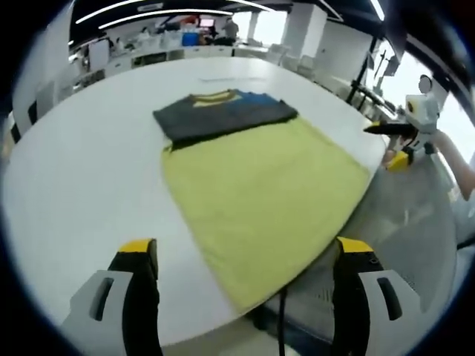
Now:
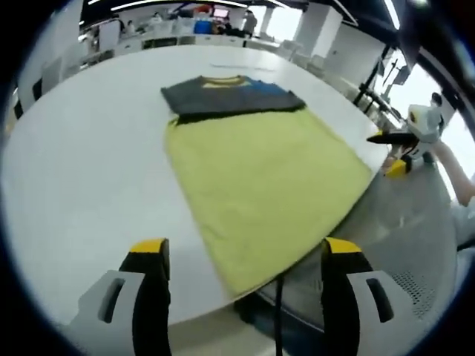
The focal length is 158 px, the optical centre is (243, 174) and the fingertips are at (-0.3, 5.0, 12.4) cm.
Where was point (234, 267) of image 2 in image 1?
[237, 286]
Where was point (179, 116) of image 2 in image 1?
[173, 142]
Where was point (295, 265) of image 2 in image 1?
[297, 278]
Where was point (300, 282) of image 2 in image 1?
[303, 294]
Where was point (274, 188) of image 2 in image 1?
[272, 205]
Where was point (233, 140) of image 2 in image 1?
[228, 161]
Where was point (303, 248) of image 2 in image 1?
[304, 261]
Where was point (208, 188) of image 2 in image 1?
[207, 212]
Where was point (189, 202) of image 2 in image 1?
[189, 226]
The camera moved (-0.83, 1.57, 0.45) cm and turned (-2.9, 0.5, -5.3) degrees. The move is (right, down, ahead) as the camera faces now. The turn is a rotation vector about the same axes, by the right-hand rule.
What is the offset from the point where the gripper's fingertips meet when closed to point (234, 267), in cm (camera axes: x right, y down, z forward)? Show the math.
Match in image 1: (237, 286)
Lens distortion: too large to triangulate
Estimated depth ≈ 12.7 cm
Right of the camera ≈ -0.9 cm
Down from the camera ≈ 8.7 cm
From the fingertips = (right, down, depth) - fingertips = (-0.9, 8.7, 12.7) - (-0.3, 5.0, 12.4) = (-0.6, 3.7, 0.3) cm
Would closing now pinch that exact spot? no
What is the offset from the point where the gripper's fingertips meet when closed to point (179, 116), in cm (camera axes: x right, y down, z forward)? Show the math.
Match in image 1: (173, 142)
Lens distortion: too large to triangulate
Estimated depth ≈ 22.8 cm
Right of the camera ≈ -10.5 cm
Down from the camera ≈ -9.3 cm
From the fingertips = (right, down, depth) - fingertips = (-10.5, -9.3, 22.8) - (-0.3, 5.0, 12.4) = (-10.2, -14.3, 10.4) cm
Would closing now pinch that exact spot? no
